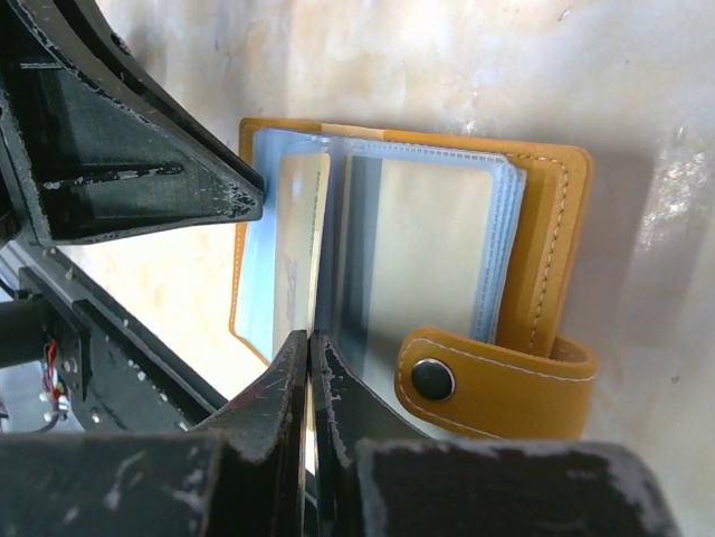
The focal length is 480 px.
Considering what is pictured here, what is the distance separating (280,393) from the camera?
3.63 inches

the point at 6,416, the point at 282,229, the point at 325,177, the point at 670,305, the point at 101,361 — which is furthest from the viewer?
the point at 6,416

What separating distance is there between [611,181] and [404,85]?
7.0 cm

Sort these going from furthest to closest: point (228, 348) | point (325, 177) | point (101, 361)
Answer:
point (101, 361) → point (228, 348) → point (325, 177)

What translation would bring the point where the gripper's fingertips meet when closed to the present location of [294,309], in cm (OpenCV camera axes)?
(-0.7, -0.8, 1.4)

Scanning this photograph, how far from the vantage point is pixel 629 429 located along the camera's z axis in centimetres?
12.6

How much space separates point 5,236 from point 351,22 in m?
0.141

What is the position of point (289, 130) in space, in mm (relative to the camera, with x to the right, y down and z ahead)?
(-26, -53, 183)

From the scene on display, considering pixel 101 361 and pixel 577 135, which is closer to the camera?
pixel 577 135

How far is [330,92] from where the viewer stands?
0.180m

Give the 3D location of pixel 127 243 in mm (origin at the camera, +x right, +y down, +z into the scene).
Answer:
(-159, -17, 323)

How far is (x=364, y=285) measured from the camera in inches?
5.78

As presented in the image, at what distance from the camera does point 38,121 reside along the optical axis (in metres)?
0.156

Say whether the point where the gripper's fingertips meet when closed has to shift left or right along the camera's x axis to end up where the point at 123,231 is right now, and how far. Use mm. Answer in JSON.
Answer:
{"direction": "left", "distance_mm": 74}

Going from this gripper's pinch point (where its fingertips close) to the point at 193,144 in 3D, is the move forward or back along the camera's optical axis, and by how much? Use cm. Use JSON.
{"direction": "forward", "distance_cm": 2.4}

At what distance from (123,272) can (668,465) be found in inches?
12.84

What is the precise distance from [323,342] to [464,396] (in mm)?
38

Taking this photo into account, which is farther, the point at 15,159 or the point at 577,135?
the point at 15,159

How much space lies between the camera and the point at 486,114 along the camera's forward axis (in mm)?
140

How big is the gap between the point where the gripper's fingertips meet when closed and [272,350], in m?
0.040

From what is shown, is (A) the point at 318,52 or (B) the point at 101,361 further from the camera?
(B) the point at 101,361

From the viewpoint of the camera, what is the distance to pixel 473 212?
0.122 m

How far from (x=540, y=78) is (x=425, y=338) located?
0.075 meters

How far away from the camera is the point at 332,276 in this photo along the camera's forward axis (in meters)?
0.153

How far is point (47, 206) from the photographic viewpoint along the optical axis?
0.163m

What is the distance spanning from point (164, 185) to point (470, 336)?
12.4 cm

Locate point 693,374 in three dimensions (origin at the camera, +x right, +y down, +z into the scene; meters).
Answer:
(0.077, 0.024, 0.115)
